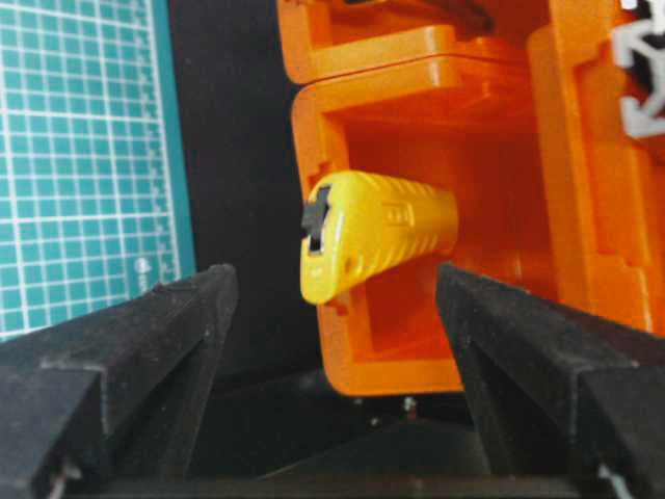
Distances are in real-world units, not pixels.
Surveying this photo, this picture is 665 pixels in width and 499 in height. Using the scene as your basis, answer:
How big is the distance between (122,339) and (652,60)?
0.11 m

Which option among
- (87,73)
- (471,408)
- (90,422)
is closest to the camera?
(90,422)

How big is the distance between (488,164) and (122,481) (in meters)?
0.31

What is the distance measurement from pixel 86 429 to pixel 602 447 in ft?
0.21

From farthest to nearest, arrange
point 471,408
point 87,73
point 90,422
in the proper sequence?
point 87,73
point 471,408
point 90,422

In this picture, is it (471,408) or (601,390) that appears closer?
(601,390)

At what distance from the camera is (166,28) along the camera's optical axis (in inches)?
14.43

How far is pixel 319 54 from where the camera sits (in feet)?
0.78

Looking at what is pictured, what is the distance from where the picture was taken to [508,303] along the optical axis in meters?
0.12

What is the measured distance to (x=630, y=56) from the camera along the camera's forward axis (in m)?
0.13

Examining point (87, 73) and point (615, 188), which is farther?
point (87, 73)

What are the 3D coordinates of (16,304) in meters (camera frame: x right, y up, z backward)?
(-0.140, -0.020, -0.301)

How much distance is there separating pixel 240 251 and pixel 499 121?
6.47 inches

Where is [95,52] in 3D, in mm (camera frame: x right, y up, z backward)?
(-117, 103, -337)

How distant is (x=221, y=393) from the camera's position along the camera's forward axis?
37.2 centimetres

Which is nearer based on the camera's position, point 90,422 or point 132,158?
point 90,422

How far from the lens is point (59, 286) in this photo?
316 mm

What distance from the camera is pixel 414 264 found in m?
0.31

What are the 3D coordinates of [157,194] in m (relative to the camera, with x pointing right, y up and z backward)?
(-0.090, 0.034, -0.355)

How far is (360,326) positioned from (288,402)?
17.4 cm

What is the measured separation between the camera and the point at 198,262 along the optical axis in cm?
36.9

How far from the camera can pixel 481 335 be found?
0.13 meters

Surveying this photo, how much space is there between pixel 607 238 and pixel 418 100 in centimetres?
9.8
